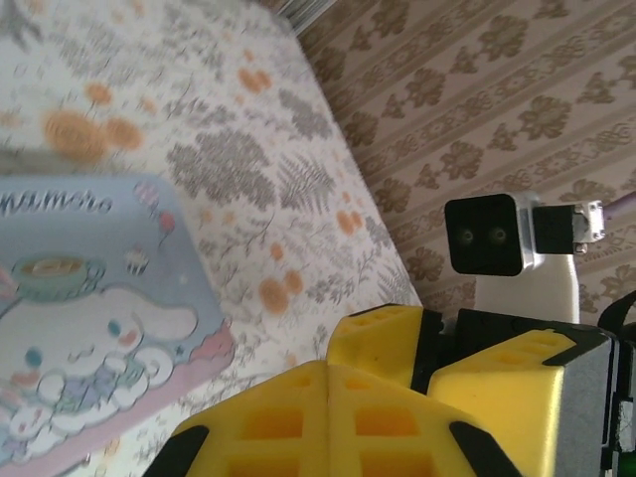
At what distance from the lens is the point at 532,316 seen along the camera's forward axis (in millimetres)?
193

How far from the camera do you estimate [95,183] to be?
20.9 cm

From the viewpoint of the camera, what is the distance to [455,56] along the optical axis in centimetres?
63.3

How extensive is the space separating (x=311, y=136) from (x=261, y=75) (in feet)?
0.377

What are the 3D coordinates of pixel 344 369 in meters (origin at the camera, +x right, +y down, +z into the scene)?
(0.005, 0.029, 0.086)

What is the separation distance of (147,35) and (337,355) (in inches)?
15.87

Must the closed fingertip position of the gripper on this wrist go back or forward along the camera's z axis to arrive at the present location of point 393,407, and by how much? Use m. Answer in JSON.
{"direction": "back", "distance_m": 0.023}

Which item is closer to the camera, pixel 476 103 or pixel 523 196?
pixel 523 196

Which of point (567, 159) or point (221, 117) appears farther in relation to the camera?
point (567, 159)

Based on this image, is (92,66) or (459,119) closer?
(92,66)

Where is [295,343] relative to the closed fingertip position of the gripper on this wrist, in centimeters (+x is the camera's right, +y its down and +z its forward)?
(-2.8, 7.2, 30.0)

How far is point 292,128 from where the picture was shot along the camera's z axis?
56.9 cm

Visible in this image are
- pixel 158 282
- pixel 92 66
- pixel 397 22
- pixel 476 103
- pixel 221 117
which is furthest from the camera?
pixel 397 22

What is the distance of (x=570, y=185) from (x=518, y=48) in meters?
0.225

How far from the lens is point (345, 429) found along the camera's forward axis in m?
0.063

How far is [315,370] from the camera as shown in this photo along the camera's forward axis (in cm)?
8.5

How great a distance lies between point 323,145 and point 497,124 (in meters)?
0.282

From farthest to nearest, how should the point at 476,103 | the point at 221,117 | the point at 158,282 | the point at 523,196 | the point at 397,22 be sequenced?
the point at 397,22
the point at 476,103
the point at 221,117
the point at 158,282
the point at 523,196

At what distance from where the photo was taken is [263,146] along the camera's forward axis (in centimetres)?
49.0

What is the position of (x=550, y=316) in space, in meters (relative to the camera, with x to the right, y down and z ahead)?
(0.112, 0.038, 0.187)

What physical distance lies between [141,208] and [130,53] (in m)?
0.234

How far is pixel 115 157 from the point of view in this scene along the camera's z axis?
0.314 m

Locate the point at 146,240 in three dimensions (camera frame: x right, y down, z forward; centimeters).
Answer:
(-10.0, 0.1, 22.0)

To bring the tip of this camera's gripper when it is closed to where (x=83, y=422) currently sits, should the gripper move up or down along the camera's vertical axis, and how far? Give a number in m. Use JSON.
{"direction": "down", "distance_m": 0.044}

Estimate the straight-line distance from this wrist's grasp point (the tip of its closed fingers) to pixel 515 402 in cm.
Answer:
5.9

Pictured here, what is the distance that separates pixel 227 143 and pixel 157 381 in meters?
0.301

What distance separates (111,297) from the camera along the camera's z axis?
19.2 centimetres
